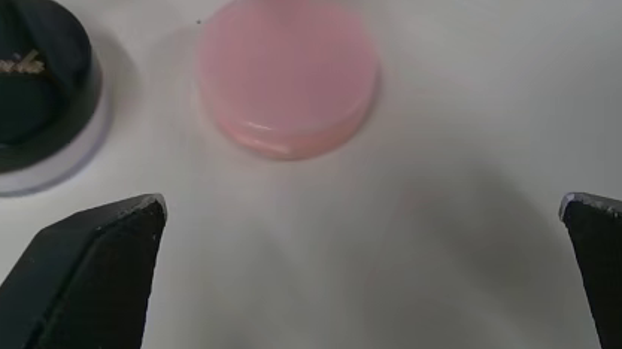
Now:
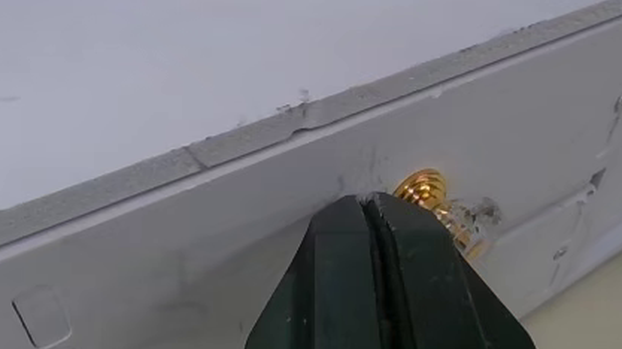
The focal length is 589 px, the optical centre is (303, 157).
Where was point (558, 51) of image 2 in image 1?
out of view
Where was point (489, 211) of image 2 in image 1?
out of view
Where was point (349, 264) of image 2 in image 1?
on the gripper
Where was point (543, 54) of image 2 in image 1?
out of view
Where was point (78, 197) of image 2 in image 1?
out of view
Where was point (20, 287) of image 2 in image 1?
out of view
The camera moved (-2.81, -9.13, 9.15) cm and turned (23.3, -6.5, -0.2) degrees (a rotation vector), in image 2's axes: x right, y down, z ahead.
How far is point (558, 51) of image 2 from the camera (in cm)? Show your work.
Match in image 1: out of view, so can't triangulate
Estimated depth ≈ 11.5 cm
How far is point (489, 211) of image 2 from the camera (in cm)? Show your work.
Match in image 1: out of view, so can't triangulate
Estimated depth ≈ 13.1 cm
